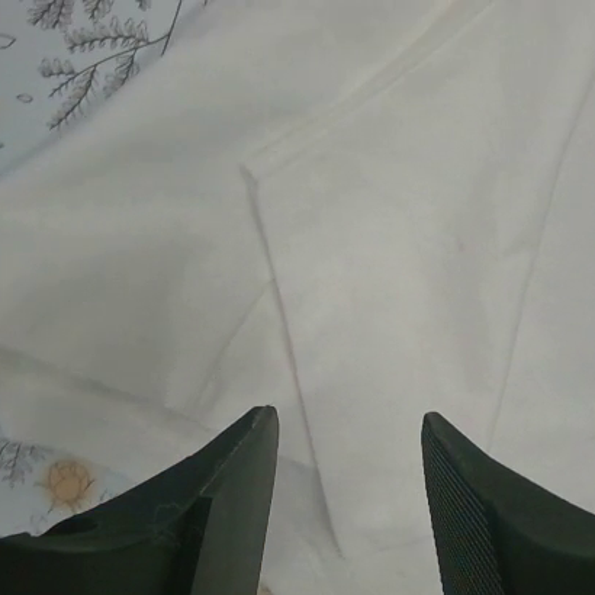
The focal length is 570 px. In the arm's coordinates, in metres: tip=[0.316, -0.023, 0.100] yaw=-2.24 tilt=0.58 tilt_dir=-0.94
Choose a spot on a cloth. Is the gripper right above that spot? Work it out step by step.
Cloth: at (527, 218)
Where the gripper would land: (309, 330)
Gap right in the image ≈ 0.089 m
Gap up in the image ≈ 0.044 m
Image right, in the arm's axes = (cos(yaw), sin(yaw)) = (cos(-2.24), sin(-2.24)) = (-0.620, -0.784)
Image up, in the arm's axes = (-sin(yaw), cos(yaw)) = (0.784, -0.620)
Move = gap right × image right + gap up × image up = 0.089 × (-0.620, -0.784) + 0.044 × (0.784, -0.620) = (-0.021, -0.097) m
Target = tip + move = (0.316, -0.023) + (-0.021, -0.097) = (0.295, -0.120) m
Distance to move = √((-0.021)² + (-0.097)²) = 0.099 m
Lined up (within 0.02 m)? 0.099 ≥ 0.02, so no
